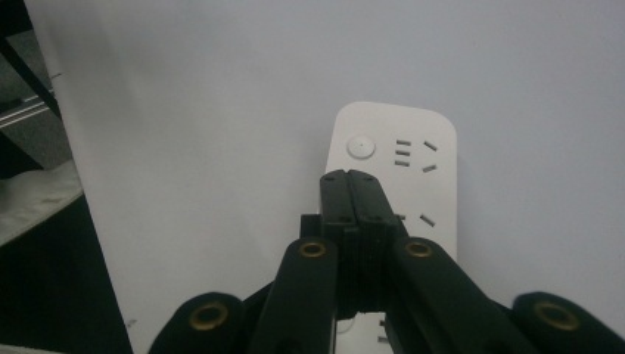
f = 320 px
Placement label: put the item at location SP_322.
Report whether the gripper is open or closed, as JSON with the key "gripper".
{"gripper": "closed"}
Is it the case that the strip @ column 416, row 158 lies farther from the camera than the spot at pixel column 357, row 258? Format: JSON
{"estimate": true}
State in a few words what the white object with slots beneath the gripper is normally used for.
powering several electrical devices
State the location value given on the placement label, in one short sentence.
The item should go at location SP_322.
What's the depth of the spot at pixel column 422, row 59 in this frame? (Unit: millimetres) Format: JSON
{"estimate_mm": 242}
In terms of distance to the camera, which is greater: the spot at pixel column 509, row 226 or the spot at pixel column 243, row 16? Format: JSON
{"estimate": "spot at pixel column 243, row 16"}
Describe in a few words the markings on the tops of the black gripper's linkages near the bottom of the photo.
brass-coloured rings
